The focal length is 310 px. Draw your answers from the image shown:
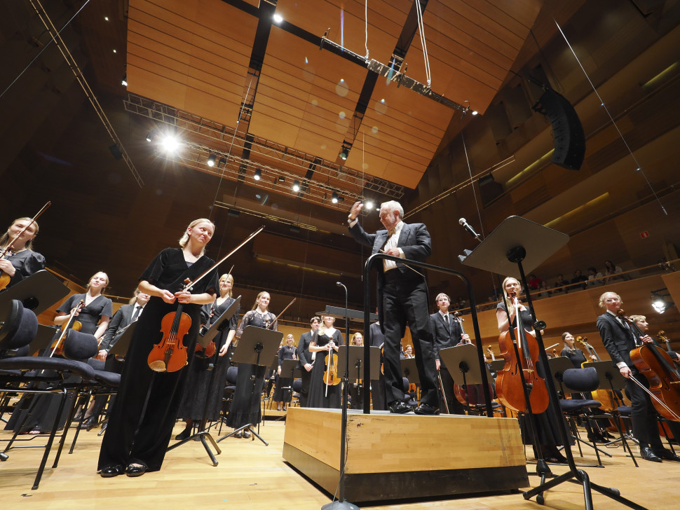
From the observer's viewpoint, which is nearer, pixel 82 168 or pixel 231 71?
pixel 231 71

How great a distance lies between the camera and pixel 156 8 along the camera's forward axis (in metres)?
5.26

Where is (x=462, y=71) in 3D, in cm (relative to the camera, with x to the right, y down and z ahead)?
(233, -349, 598)

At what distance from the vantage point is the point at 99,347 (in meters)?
3.48

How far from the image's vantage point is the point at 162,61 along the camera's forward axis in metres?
5.88

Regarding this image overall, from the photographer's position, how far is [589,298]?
23.0ft

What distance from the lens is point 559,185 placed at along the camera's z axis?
8219 millimetres

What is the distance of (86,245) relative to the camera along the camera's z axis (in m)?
9.17

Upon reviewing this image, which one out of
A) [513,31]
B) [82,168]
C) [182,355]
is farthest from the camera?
[82,168]

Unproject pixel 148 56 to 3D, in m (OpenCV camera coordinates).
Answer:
(-3.54, -3.67, 5.80)

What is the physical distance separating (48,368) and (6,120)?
26.9 ft

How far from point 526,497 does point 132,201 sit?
37.1 ft

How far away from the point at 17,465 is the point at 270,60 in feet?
20.9

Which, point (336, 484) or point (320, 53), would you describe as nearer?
point (336, 484)

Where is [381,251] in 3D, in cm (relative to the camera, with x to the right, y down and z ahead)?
(30, -3, 225)

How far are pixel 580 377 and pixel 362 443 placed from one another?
2.65m

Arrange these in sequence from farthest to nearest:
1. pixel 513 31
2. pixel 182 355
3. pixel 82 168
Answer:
pixel 82 168 > pixel 513 31 > pixel 182 355

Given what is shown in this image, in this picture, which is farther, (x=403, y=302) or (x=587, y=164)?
(x=587, y=164)

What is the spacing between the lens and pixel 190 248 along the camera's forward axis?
1998mm

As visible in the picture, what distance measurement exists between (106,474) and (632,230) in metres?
10.4

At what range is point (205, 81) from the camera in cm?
617

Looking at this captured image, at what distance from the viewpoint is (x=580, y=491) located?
158cm

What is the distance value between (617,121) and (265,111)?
25.9 ft
